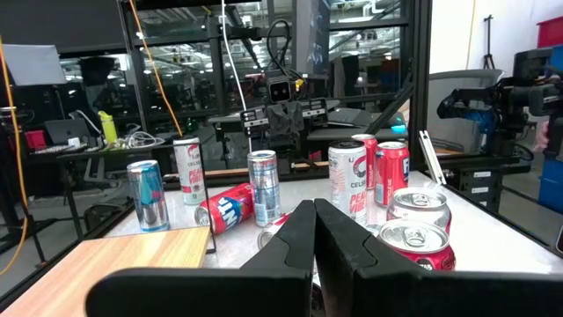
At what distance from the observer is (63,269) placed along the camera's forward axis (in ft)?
1.19

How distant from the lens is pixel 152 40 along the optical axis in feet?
10.81

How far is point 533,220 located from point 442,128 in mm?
1426

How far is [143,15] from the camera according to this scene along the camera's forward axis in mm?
3245

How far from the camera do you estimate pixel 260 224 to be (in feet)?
1.74

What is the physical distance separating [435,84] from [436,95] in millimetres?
56

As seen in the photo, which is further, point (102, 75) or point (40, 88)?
point (102, 75)

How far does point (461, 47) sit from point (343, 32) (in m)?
1.36

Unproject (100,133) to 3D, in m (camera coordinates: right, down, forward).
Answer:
(-1.559, -0.239, 2.404)

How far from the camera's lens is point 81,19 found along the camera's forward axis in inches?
118.09

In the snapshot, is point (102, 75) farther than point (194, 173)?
Yes

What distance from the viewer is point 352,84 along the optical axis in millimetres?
3668

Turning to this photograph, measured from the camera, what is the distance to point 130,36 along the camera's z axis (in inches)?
122.92

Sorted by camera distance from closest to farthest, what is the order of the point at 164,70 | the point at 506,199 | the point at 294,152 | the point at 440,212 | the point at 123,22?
the point at 440,212, the point at 294,152, the point at 506,199, the point at 123,22, the point at 164,70

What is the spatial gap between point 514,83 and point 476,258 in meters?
0.56

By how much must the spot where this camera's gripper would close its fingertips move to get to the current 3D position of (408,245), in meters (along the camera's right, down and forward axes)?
(0.089, 0.047, 0.115)

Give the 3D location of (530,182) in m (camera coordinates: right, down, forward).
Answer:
(2.451, 0.211, 2.793)

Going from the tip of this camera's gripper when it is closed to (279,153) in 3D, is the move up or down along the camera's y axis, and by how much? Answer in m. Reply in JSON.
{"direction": "up", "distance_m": 0.040}

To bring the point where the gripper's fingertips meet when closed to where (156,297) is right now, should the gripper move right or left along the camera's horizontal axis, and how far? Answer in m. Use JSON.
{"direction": "left", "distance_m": 0.026}

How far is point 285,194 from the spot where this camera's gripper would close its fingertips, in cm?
58.8

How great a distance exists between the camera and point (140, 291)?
1.41 inches

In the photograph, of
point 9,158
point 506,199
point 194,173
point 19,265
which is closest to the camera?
point 194,173

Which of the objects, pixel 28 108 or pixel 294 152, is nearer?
pixel 294 152

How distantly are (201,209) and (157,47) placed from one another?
3.47 m

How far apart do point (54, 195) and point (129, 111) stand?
1.40 meters

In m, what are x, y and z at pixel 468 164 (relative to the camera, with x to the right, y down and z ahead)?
(0.504, 0.008, 0.772)

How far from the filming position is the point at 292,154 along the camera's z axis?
0.79 metres
